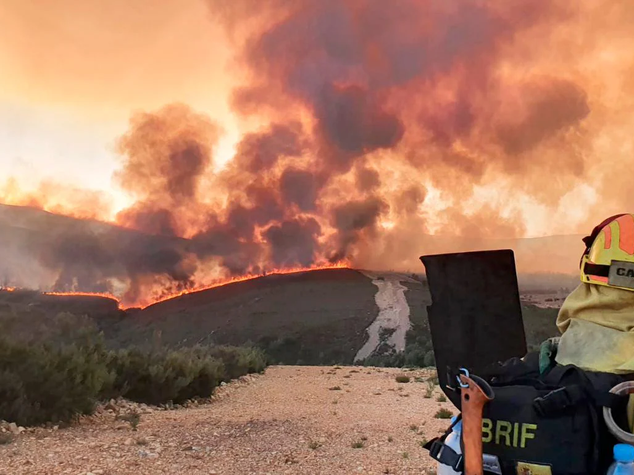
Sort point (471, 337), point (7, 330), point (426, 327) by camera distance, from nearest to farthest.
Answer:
point (471, 337), point (7, 330), point (426, 327)

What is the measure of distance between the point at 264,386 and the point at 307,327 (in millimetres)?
24858

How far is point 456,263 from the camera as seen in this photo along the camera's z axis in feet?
7.60

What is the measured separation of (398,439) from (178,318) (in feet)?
156

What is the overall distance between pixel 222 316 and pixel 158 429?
140 feet

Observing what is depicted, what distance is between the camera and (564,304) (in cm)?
168

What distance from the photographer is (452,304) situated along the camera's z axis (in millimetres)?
2366

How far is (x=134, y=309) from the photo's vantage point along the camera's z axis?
56775mm

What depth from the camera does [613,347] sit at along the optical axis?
1454 mm

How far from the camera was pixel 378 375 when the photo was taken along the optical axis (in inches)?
667

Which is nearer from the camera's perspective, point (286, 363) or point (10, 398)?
point (10, 398)

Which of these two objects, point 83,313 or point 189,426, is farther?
point 83,313

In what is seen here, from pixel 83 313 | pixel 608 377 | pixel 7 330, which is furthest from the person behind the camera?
pixel 83 313

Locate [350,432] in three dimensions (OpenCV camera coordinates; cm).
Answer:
(52, 302, 811)

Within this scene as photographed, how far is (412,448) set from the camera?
7.23 metres

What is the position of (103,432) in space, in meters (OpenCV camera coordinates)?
(-3.04, 2.78, 7.50)

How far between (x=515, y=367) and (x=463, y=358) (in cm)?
75

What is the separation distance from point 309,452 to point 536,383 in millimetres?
6019

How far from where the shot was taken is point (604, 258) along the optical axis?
1527mm

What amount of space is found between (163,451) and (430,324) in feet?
17.6

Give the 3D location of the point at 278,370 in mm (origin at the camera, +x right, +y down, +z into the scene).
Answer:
(-1406, 4822, 19009)

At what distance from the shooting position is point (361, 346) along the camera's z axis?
3610cm

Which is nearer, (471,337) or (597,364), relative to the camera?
(597,364)
